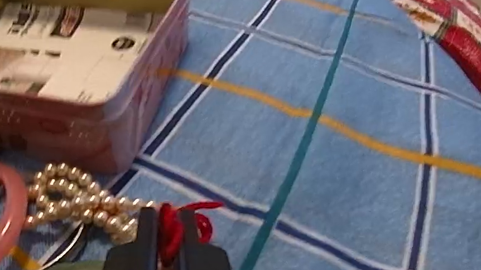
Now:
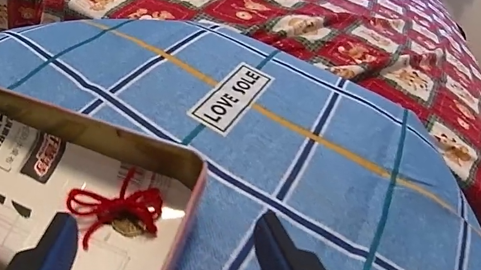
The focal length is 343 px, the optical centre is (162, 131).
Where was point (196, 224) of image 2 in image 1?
[189, 43]
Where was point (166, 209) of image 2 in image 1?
hidden
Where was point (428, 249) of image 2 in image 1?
[392, 55]
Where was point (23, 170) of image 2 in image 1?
[51, 34]
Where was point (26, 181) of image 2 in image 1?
[55, 39]
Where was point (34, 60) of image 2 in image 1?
out of view
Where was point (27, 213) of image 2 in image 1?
[57, 55]
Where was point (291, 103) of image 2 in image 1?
out of view
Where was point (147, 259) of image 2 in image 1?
hidden
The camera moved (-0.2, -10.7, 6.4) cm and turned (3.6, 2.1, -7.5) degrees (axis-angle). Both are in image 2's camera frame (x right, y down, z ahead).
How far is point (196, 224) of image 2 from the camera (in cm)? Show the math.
Match in image 1: (189, 43)
Lens distortion: small
With the camera's turn undone = (189, 43) rotated by (-3.6, -2.1, 7.5) degrees = (186, 69)
Disparity in y = 69 − 224 = -155 px
Pixels from centre = 69 − 131 = -62 px
Depth = (focal length × move down − pixels from centre × move ahead) ÷ disparity = (343 × (-10.7) − (-62) × 6.4) ÷ (-155) = (-3670.1 − (-396.8)) ÷ (-155) = -3273.3 ÷ (-155) = 21.1 cm
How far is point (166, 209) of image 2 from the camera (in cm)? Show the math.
Match in image 1: hidden, so can't triangulate
Depth ≈ 20.4 cm
